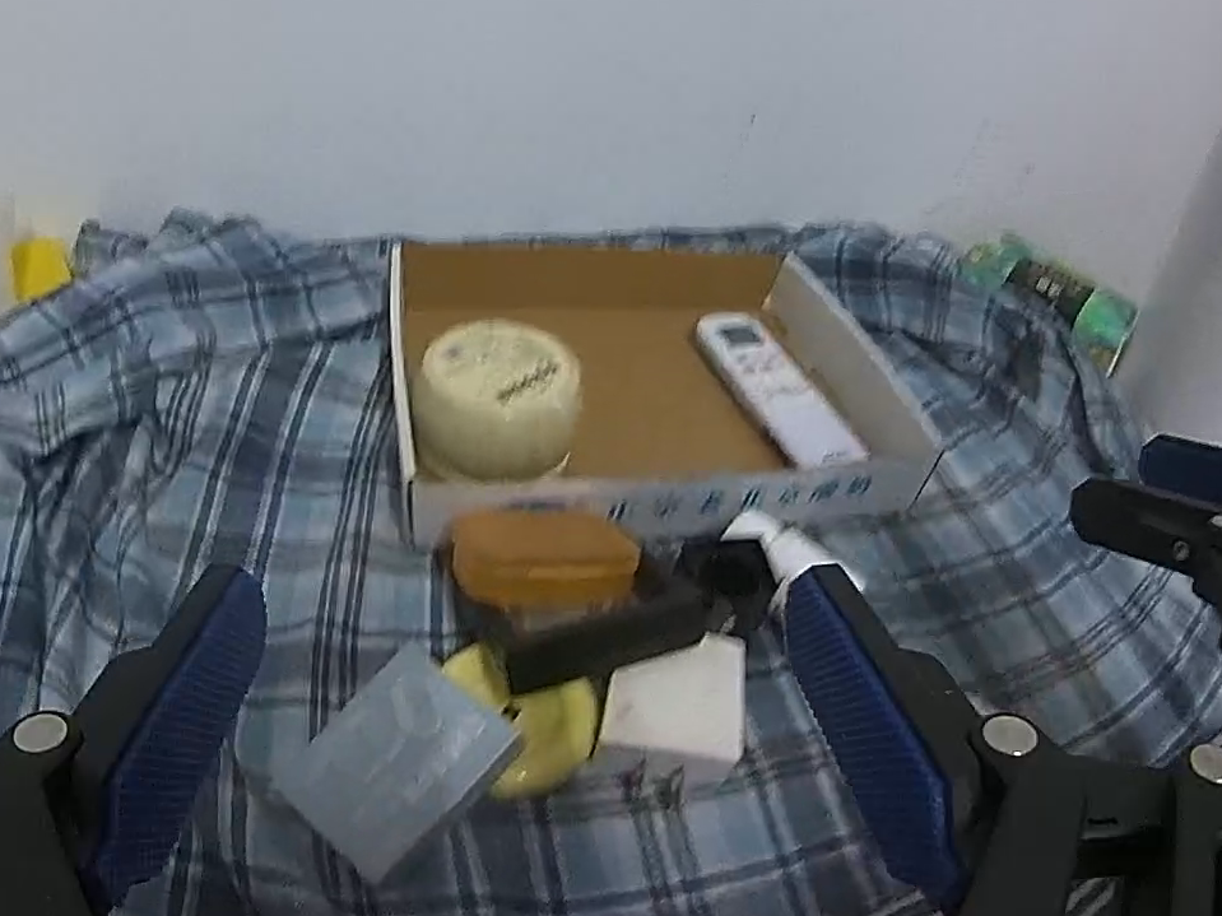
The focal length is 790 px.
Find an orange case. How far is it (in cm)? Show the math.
Position in the image: (547, 561)
Opposite edges: (449, 562), (641, 562)
Apparent span = 641 - 449 = 192 px
Physical span ~ 6.4 cm
Depth = focal length * physical span / apparent span = 790 * 6.4 / 192 = 26.3 cm
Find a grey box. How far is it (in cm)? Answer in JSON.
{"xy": [400, 758], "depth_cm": 20.3}
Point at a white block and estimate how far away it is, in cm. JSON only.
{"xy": [681, 701], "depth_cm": 23.3}
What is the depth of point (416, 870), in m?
0.19
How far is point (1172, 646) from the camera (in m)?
0.27
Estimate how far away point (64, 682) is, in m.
0.21
